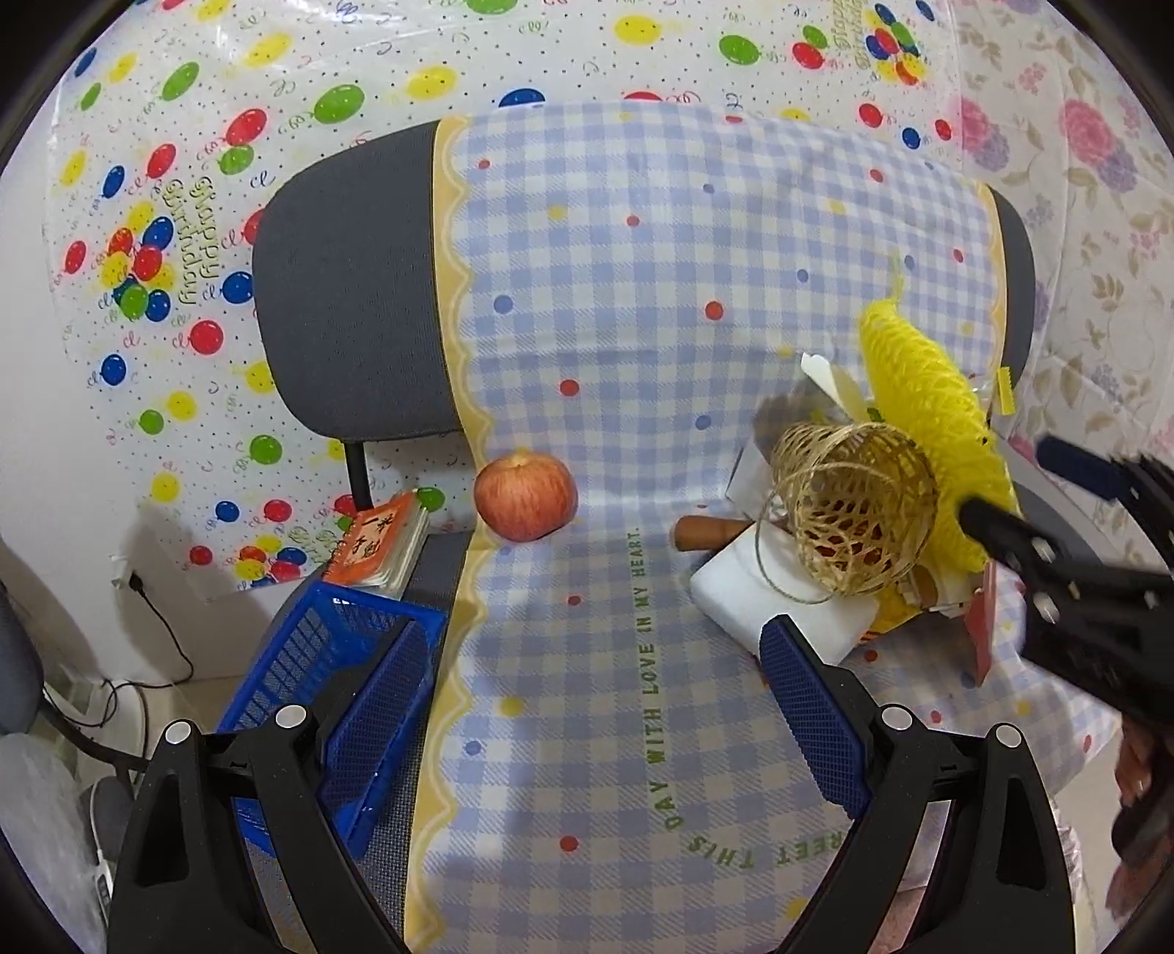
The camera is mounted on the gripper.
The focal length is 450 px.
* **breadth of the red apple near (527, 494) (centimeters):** 8.1
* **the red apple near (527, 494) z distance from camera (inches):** 13.6
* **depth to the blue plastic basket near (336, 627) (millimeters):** 266
